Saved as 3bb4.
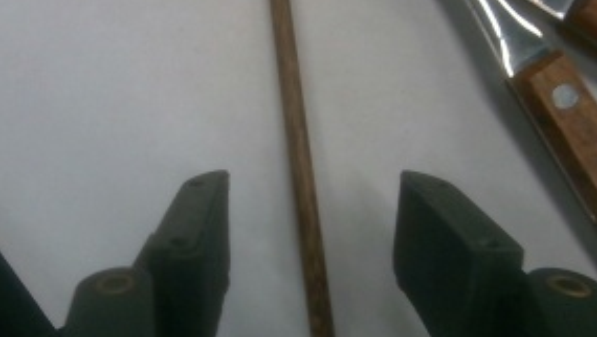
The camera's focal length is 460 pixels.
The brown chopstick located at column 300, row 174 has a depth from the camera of 12 centimetres.
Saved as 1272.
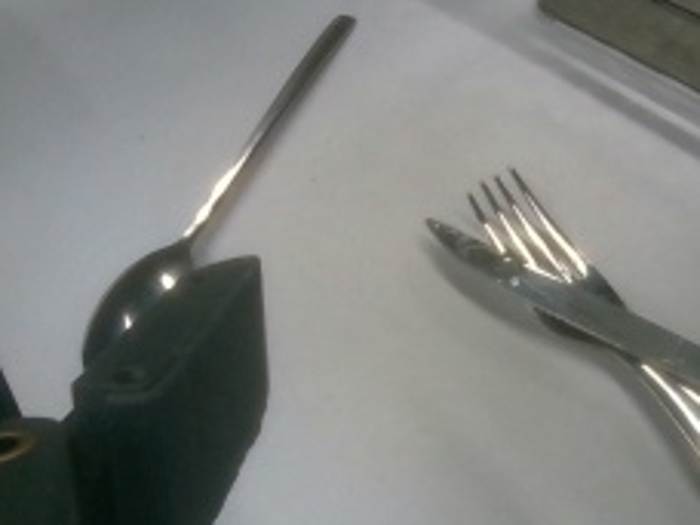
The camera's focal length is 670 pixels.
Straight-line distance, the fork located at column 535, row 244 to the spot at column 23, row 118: 23 centimetres.
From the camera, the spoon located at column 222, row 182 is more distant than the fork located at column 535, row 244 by 5 centimetres.
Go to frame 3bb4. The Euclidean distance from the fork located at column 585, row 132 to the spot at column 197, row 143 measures 10 centimetres.
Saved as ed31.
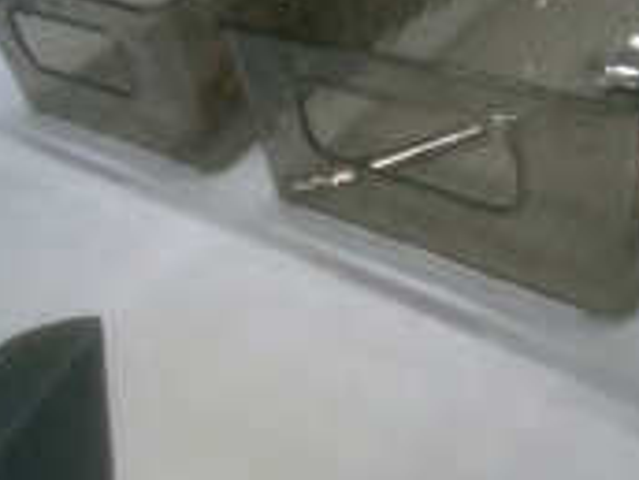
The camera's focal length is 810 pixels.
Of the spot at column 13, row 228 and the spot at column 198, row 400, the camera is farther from the spot at column 13, row 228.
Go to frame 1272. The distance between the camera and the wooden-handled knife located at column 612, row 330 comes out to 18 centimetres.
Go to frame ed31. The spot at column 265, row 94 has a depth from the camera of 29 centimetres.
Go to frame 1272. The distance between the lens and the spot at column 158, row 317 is 9 centimetres.
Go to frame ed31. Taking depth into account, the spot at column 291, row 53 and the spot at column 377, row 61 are 4 centimetres apart.
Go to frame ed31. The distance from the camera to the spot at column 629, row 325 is 24 centimetres.
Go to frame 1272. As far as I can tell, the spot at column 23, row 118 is 31 centimetres from the camera.
